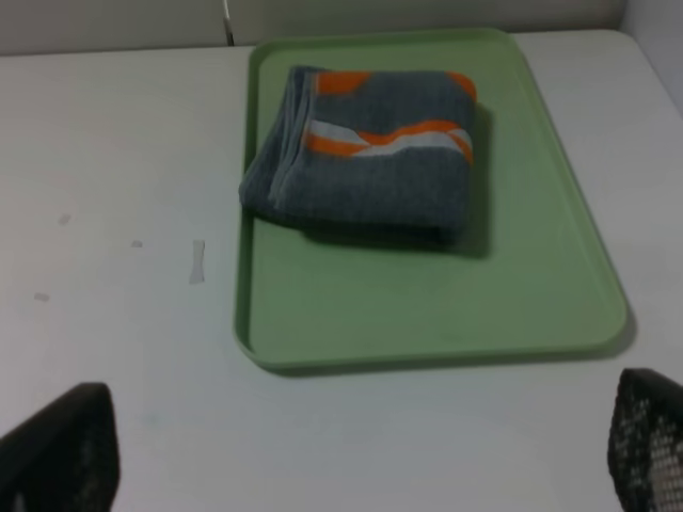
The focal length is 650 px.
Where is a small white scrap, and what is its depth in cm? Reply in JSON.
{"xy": [197, 260], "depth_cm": 48.4}
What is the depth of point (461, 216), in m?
0.46
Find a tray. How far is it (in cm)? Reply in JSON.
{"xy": [527, 288], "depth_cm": 46.5}
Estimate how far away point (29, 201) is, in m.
0.52
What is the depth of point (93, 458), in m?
0.11
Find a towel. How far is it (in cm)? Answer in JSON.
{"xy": [366, 149], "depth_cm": 49.8}
